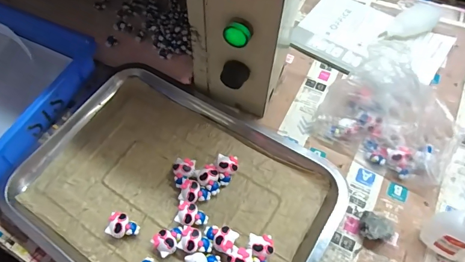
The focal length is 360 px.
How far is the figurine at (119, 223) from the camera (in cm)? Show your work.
Opposite edges: (104, 229), (139, 229)
Physical size: about 4.0 cm
Size in pixels = 139 - 104 = 35 px
Distance from the camera = focal length * physical size / size in pixels = 360 * 4.0 / 35 = 41.1 cm
